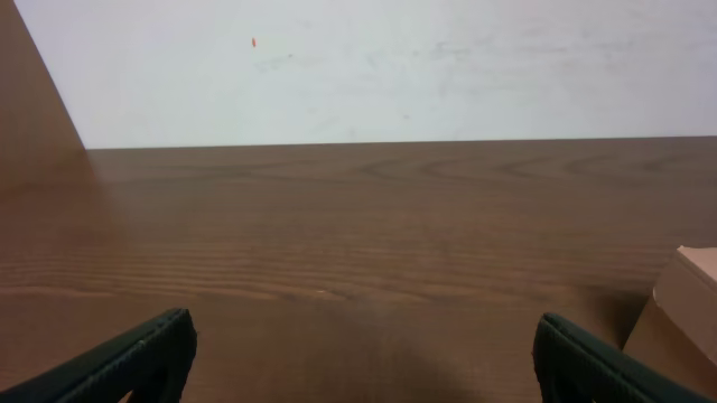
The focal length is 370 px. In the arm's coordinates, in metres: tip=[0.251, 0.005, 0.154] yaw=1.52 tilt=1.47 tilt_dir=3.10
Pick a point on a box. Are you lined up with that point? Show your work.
Box: at (673, 336)
Spot straight below the gripper: below the image
Offset right in the image: about 0.185 m
Offset up in the image: about 0.082 m
Image right, in the arm's axes = (cos(yaw), sin(yaw)) = (cos(1.52), sin(1.52)) = (0.051, 0.999)
Image up, in the arm's axes = (-sin(yaw), cos(yaw)) = (-0.999, 0.051)
Move = offset right * image right + offset up * image up = 0.185 * (0.051, 0.999) + 0.082 * (-0.999, 0.051) = (-0.072, 0.189) m
New position = tip + move = (0.251, 0.005) + (-0.072, 0.189) = (0.179, 0.194) m
Distance to move = sqrt((-0.072)^2 + 0.189^2) = 0.202 m
Lined up (within 0.02 m)? 0.202 >= 0.02, so no
